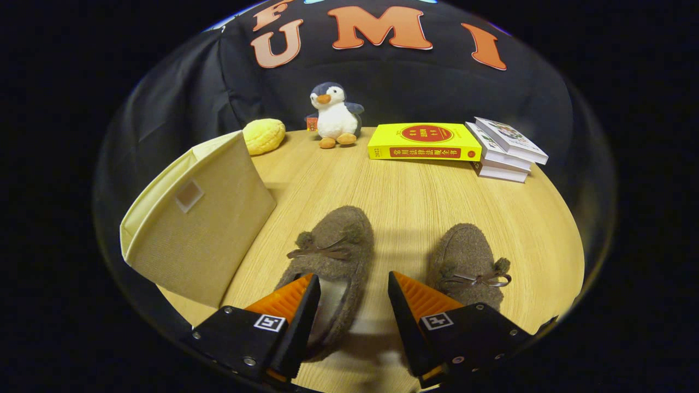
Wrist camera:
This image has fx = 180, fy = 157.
Q1. does the yellow book at (424, 142) sit closer to the lens than the spot at (315, 137) does
A1. yes

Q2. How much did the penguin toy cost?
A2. I can't tell the penguin toy's price from the photo.

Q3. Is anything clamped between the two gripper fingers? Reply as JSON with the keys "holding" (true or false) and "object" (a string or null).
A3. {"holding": false, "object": null}

Q4. The storage box at (202, 228) — depth?
A4. The camera is 16.2 cm from the storage box at (202, 228).

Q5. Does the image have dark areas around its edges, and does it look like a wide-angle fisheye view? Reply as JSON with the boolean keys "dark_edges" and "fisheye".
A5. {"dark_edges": true, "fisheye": true}

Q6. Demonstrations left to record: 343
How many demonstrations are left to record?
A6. There are 343 demonstrations left to record.

